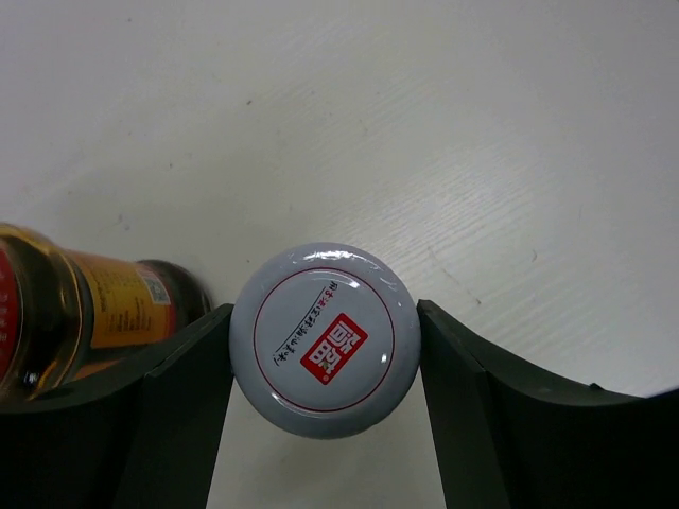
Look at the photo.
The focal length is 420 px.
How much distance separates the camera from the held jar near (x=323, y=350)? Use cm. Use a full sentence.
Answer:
Relative to the camera, the held jar near (x=323, y=350) sits at a depth of 12.8 cm.
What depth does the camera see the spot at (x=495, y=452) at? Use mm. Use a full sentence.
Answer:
From where the picture was taken, the spot at (x=495, y=452) is about 70 mm away.
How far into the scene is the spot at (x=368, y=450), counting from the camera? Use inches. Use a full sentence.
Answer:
The camera sees the spot at (x=368, y=450) at a depth of 8.4 in.
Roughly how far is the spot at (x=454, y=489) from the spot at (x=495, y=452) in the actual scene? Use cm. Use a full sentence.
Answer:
The distance of the spot at (x=454, y=489) from the spot at (x=495, y=452) is about 3.7 cm.
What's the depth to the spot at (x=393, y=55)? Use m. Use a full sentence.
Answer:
Measured from the camera, the spot at (x=393, y=55) is 0.242 m away.
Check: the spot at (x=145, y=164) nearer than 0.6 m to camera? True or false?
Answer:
true
